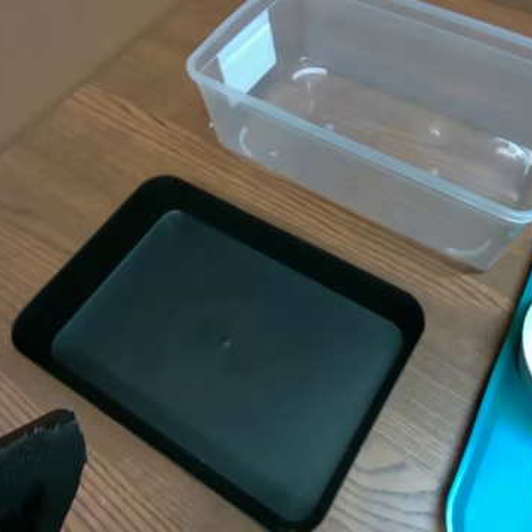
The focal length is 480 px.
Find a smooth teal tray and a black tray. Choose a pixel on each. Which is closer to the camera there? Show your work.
Smooth teal tray: pixel (495, 503), depth: about 32.5 cm
Black tray: pixel (229, 339), depth: about 39.1 cm
Compare the depths: 32.5 < 39.1
Answer: smooth teal tray
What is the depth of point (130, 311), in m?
0.406
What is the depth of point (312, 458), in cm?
34.5
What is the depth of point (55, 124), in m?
0.518
